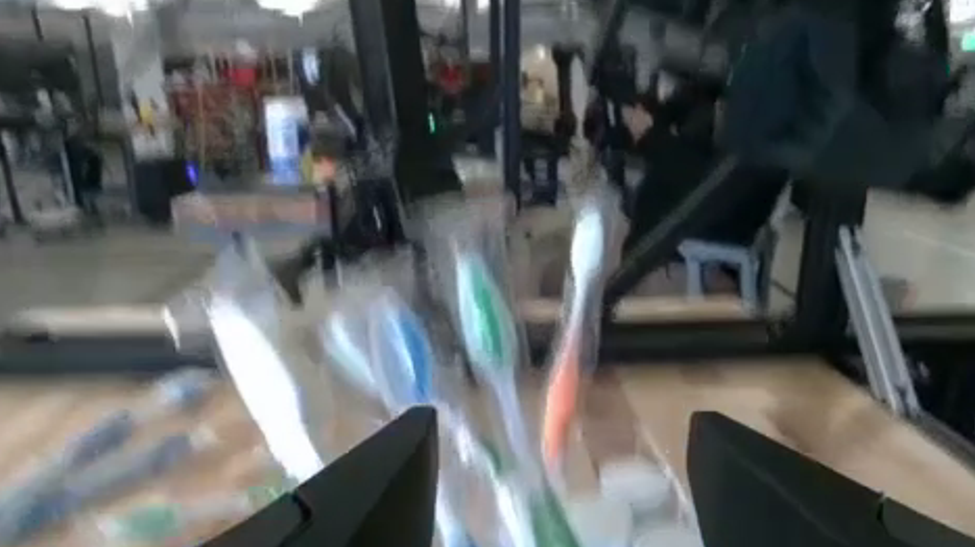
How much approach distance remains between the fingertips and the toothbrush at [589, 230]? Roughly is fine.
around 20 cm

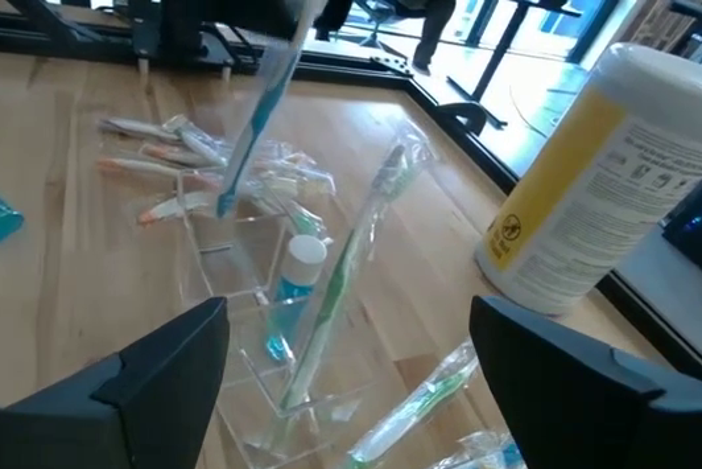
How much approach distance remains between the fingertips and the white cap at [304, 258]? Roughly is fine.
around 12 cm

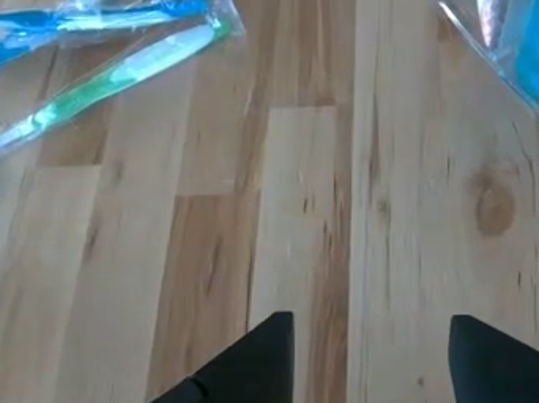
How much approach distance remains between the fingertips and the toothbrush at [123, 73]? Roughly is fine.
around 20 cm

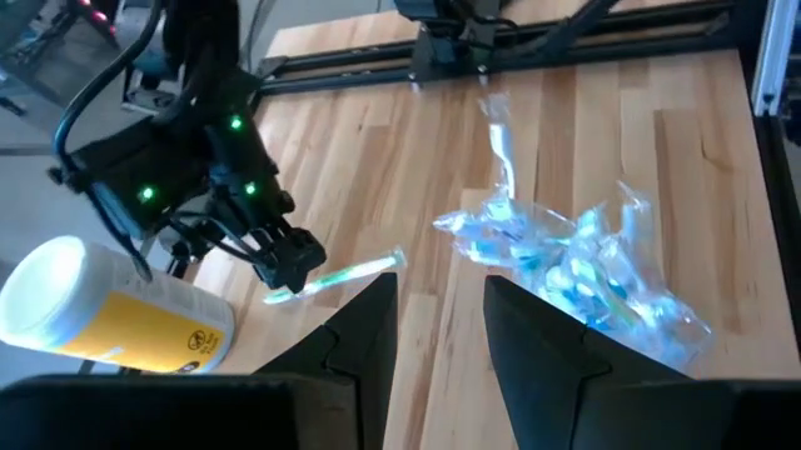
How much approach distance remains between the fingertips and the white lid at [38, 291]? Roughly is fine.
around 23 cm

